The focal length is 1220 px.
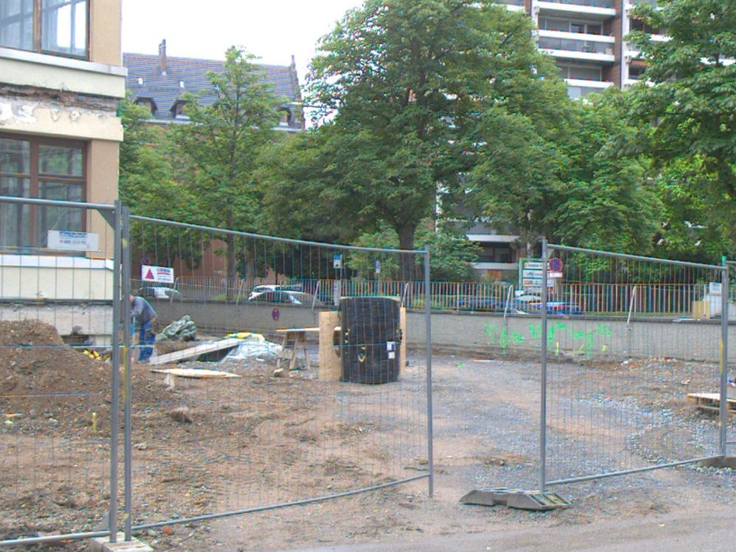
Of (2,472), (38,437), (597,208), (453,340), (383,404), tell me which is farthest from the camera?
(597,208)

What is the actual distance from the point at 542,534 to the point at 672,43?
25.4m

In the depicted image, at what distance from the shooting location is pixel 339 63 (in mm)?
39696

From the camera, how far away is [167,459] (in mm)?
11797

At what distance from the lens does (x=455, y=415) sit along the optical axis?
1693 cm

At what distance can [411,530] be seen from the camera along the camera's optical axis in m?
8.41

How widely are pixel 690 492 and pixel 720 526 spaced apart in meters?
1.82

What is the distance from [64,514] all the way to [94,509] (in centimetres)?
38

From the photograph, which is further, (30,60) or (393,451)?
(30,60)

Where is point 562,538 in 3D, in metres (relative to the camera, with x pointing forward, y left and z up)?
(8.04, -1.29, -1.67)

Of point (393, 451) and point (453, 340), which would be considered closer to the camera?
point (393, 451)

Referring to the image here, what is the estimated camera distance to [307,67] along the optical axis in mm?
41386

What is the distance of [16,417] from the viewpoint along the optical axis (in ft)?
48.2

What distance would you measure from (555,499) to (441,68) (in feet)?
101

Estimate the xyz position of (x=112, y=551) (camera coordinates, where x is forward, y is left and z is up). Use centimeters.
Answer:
(710, 145, -150)

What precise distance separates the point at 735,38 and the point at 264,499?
86.7ft

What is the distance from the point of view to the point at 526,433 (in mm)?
14809

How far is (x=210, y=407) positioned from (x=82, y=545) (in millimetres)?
9345

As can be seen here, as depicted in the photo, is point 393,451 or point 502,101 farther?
point 502,101

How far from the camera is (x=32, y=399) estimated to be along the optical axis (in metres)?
15.6

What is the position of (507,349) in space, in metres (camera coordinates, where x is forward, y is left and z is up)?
(31.54, -3.61, -1.82)

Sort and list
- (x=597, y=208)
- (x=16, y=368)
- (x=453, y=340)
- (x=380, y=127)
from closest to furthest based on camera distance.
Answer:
(x=16, y=368) → (x=453, y=340) → (x=380, y=127) → (x=597, y=208)

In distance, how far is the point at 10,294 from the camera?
27187mm
